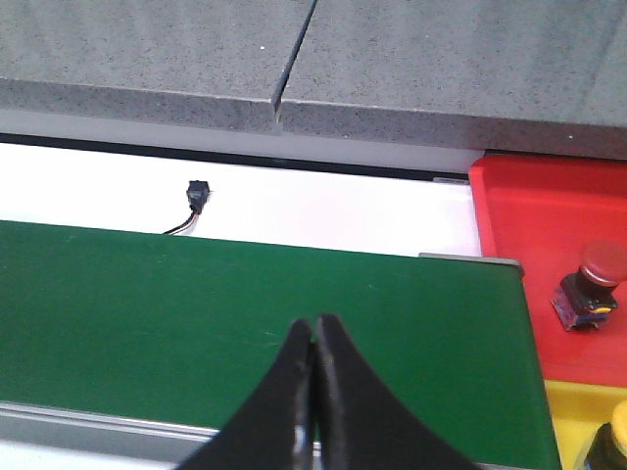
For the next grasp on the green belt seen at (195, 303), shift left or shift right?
Left.
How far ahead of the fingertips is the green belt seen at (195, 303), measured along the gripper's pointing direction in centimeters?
Around 20.8 cm.
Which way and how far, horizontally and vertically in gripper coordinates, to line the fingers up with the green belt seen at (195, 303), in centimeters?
Left by 8.8 cm / down by 10.5 cm.
